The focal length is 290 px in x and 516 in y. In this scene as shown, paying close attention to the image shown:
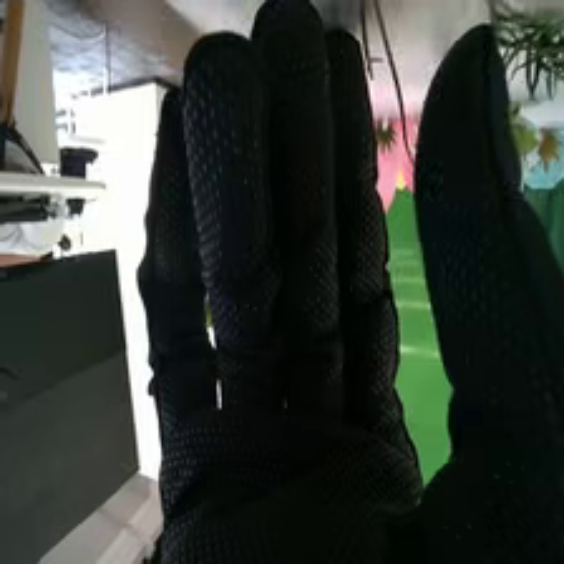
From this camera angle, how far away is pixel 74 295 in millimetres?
629

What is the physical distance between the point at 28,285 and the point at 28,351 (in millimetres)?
74

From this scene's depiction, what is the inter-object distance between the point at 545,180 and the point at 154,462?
316.4 centimetres

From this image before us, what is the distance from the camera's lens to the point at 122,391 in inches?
27.86

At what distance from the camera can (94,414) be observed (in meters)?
0.661

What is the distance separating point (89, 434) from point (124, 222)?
2.326m

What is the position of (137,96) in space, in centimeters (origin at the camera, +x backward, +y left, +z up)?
(-253.3, 132.4, 92.5)

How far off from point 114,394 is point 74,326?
13.0cm

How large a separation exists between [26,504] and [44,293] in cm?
24.2

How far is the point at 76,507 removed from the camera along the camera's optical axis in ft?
2.101

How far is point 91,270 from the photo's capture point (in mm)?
657

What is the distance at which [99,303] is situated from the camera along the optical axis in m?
0.666

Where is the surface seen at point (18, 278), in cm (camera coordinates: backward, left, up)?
(-56.0, 52.8, 0.2)

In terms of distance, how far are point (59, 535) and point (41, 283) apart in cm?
31.2

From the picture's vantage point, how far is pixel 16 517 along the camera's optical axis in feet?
1.844

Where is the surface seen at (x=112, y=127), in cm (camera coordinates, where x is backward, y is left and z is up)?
(-260.7, 159.6, 79.6)

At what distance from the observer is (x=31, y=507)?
1.898 feet

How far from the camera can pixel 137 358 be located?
9.043 feet
